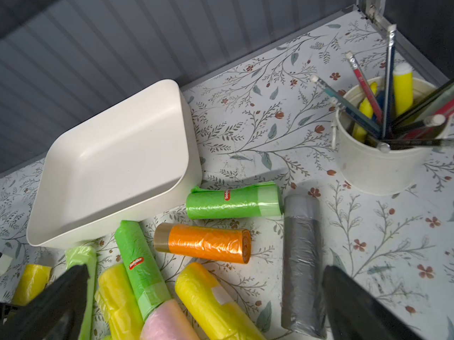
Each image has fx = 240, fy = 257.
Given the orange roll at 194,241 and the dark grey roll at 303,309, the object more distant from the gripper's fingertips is the orange roll.
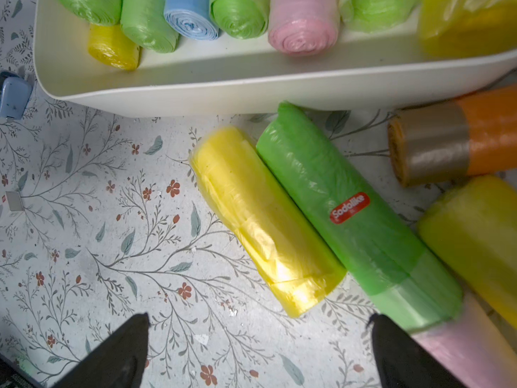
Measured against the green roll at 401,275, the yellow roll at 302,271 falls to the left in the image.
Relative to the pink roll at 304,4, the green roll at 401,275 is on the right in the image.
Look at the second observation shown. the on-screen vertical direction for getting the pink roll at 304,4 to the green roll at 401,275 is down
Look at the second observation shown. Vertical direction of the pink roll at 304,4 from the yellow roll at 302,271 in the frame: up
